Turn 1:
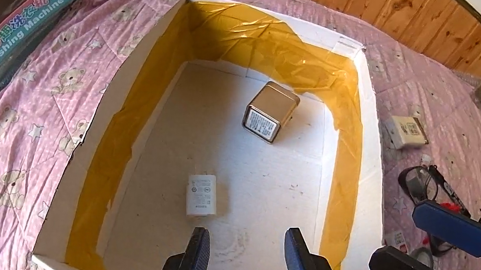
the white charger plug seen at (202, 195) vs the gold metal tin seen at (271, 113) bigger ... The gold metal tin
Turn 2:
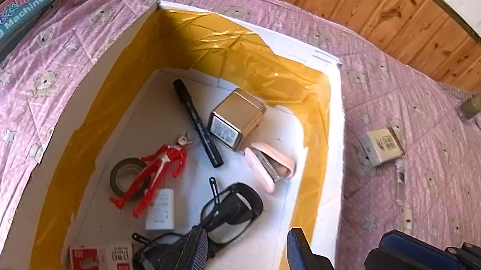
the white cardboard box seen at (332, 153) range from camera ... 210 mm
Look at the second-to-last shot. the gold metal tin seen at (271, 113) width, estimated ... 47 mm
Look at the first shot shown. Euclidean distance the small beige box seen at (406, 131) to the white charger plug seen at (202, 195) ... 326 mm
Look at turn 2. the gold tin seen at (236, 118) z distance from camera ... 274 mm
